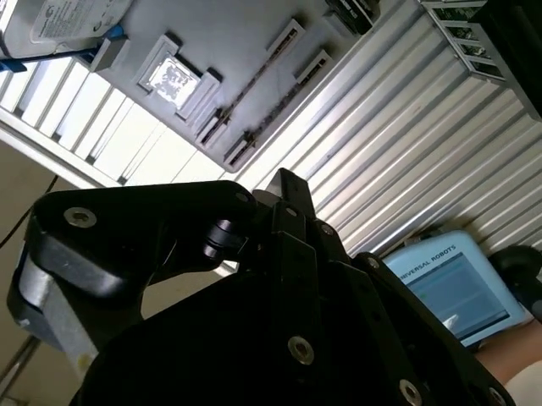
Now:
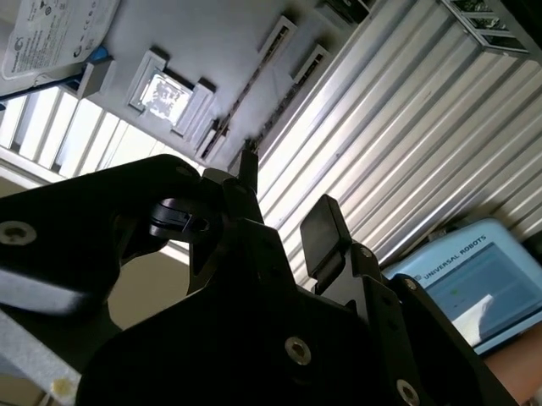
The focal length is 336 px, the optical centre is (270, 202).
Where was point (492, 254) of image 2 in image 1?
[460, 264]
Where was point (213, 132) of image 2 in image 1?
[215, 120]
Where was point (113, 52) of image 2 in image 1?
[129, 31]
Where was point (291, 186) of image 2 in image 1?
hidden
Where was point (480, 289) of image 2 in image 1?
[447, 296]
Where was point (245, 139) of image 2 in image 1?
[244, 130]
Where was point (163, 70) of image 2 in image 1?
[175, 55]
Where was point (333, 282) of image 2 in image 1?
moved
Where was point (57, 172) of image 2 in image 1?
[56, 141]
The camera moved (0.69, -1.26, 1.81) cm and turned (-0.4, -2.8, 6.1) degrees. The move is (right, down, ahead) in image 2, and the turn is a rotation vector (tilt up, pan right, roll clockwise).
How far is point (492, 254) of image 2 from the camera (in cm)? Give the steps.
In image 1: (460, 264)
Lens distortion: small
With the camera's turn undone = (460, 264) rotated by (0.4, 2.8, -6.1) degrees = (488, 241)
Shift in y = 241 - 254 = -13 px
Pixels from centre = 241 - 202 = 39 px
Depth = (focal length × move down - pixels from centre × move ahead) / shift = (336 × (-1.26) - 39 × 1.81) / (-13) = (-423.36 - 70.59) / (-13) = -493.95 / (-13) = 38.0 cm
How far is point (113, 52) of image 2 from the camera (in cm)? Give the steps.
In image 1: (129, 31)
Lens distortion: small
With the camera's turn undone = (129, 31) rotated by (0.4, 2.8, -6.1) degrees = (130, 46)
Shift in x = 130 - 113 = 17 px
Pixels from centre = 130 - 270 = -140 px
Depth = (focal length × move right - pixels from centre × move ahead) / shift = (336 × 0.69 - (-140) × 1.81) / 17 = (231.84 - (-253.4)) / 17 = 485.24 / 17 = 28.5 cm
